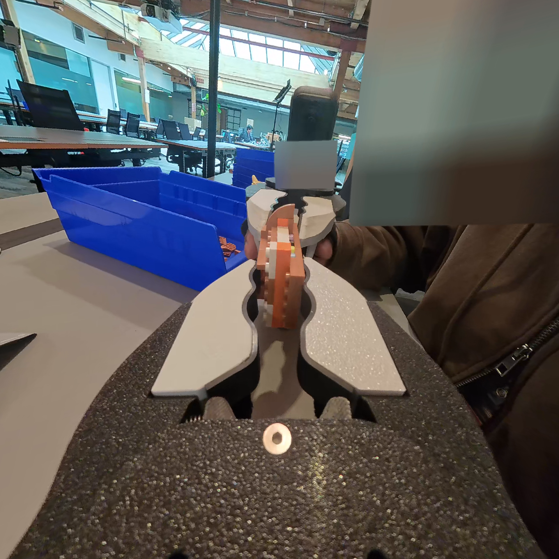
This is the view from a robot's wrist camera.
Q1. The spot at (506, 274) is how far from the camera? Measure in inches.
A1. Estimated at 8.6 inches.

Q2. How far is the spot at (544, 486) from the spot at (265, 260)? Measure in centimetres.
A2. Close to 24.0 centimetres.

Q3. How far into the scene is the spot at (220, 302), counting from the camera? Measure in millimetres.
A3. 94 millimetres.

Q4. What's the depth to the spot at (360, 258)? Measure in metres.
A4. Looks like 0.349 metres.

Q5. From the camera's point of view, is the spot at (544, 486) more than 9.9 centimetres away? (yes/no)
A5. yes

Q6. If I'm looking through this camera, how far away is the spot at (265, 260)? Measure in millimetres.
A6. Depth: 115 millimetres.

